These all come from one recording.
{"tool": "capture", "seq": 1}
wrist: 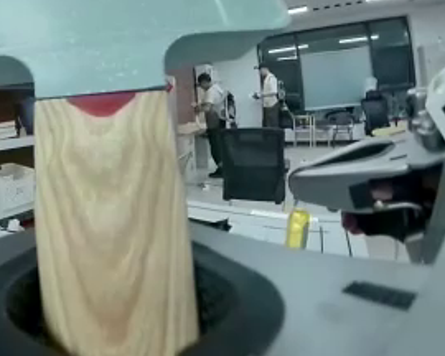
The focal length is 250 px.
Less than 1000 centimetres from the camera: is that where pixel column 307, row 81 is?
Yes.

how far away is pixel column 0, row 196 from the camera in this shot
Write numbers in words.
One hundred ten centimetres.

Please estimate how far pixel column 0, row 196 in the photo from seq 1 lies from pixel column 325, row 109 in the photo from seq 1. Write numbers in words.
Six hundred nine centimetres.

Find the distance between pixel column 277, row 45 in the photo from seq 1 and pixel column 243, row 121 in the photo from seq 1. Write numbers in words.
One hundred ninety-three centimetres.

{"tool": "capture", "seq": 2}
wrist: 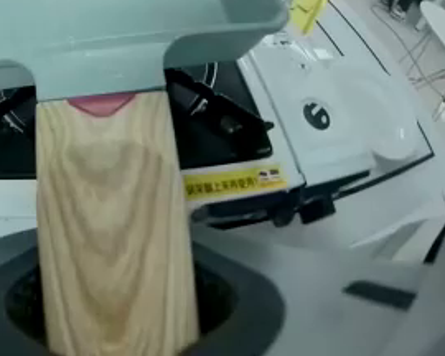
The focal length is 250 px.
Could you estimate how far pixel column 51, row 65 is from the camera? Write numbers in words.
Five centimetres.

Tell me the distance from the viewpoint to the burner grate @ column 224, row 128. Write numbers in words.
Seventeen centimetres.

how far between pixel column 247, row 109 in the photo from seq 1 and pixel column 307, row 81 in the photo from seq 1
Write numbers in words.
One hundred forty-eight centimetres.

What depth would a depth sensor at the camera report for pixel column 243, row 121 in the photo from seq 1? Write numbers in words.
Five hundred ninety-three centimetres.

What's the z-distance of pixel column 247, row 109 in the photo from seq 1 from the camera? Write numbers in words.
Five hundred eighty-four centimetres.

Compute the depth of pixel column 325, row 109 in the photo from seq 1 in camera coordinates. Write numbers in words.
Five hundred seventy-seven centimetres.

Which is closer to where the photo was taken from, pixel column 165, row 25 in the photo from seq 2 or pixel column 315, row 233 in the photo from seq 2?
Pixel column 165, row 25 in the photo from seq 2.

